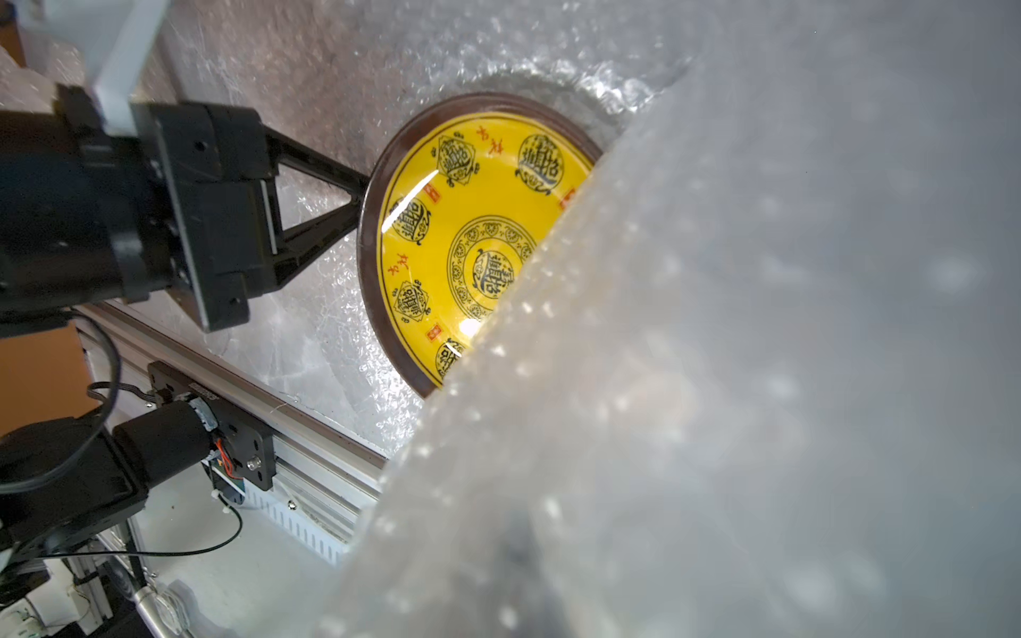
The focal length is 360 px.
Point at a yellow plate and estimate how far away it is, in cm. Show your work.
Position in the image: (480, 174)
Opposite edges: (373, 326), (529, 100)
Size in pixels = √((529 - 373)² + (326 - 100)²) = 275 px
Actual size ≈ 13.7 cm
Distance = focal length · actual size / size in pixels = 360 · 13.7 / 275 = 17.9 cm
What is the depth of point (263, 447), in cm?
33.2
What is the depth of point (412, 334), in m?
0.20
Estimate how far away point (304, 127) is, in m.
0.22
